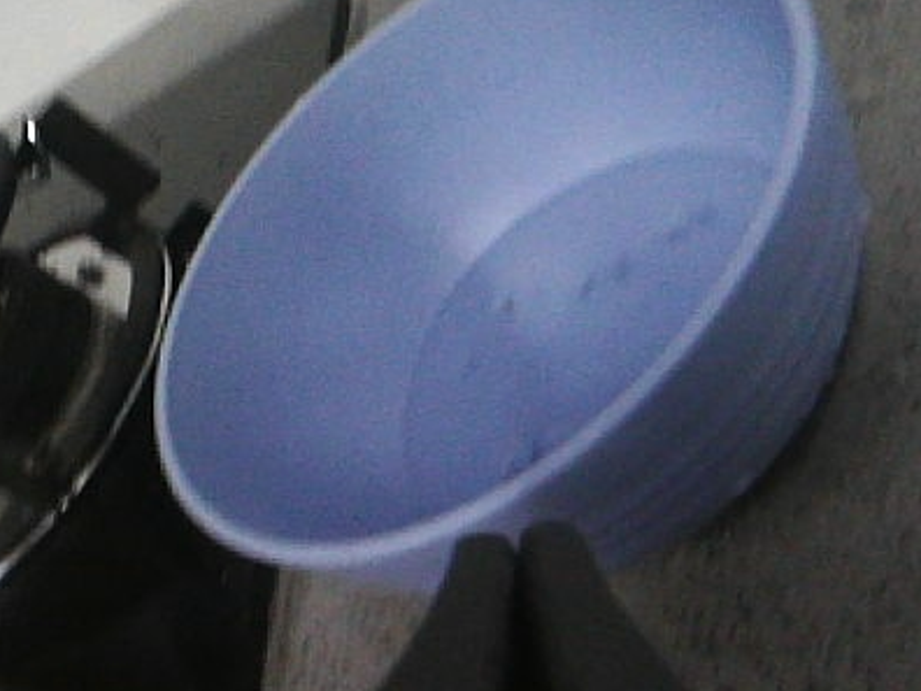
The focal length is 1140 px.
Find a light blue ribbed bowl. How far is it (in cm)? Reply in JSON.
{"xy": [515, 259], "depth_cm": 27.3}
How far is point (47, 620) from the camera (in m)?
0.335
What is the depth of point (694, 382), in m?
0.155
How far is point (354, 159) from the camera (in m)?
0.257
